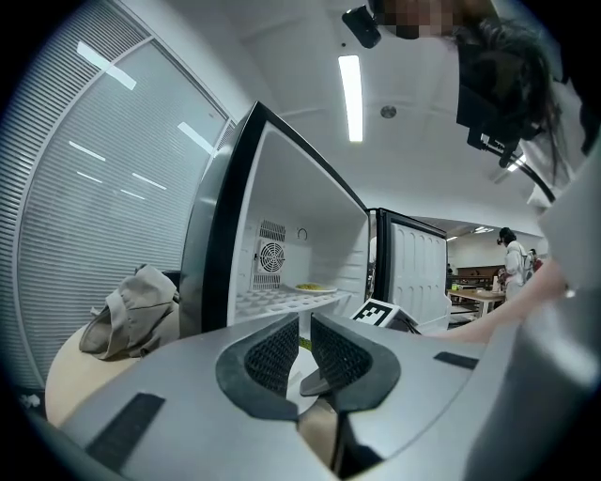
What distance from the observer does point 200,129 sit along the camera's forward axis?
2.890ft

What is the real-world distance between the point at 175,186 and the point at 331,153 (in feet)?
9.723

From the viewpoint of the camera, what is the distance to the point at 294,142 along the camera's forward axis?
172 mm

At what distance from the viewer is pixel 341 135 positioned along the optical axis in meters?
2.292

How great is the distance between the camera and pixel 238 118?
48.50 inches

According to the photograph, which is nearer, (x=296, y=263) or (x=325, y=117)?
(x=296, y=263)

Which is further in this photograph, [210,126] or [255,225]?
[210,126]

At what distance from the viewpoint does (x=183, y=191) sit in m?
0.870

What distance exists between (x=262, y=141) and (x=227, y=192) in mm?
76

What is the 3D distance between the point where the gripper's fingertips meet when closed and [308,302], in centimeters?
17.2

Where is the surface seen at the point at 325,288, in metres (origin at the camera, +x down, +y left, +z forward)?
(0.130, -0.063, 0.374)

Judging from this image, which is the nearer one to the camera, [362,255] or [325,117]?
[362,255]

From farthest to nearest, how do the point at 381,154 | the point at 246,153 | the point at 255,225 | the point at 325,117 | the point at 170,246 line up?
1. the point at 381,154
2. the point at 325,117
3. the point at 170,246
4. the point at 255,225
5. the point at 246,153

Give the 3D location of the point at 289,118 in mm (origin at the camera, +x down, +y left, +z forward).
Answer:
(-2156, 222, 2031)

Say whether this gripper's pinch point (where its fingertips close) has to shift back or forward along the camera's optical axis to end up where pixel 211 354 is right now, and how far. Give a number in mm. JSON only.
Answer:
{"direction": "back", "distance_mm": 61}

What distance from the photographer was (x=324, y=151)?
2766 mm

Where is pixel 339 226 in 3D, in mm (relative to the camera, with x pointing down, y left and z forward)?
(-47, -121, 450)

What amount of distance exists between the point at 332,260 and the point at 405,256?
233mm

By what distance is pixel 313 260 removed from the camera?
497 mm

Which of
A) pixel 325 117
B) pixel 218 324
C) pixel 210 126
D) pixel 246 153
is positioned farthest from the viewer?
pixel 325 117

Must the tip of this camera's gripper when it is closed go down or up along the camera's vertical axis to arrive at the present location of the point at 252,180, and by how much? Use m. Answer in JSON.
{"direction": "up", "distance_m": 0.113}

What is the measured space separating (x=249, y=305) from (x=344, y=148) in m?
3.290

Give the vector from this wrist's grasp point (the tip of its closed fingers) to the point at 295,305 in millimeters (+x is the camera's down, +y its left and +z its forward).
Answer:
(60, 20, 125)

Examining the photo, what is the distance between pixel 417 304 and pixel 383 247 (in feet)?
0.830

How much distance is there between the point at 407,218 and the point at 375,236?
0.457 feet

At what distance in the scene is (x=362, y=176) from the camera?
2.643 m

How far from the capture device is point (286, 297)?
0.948 feet
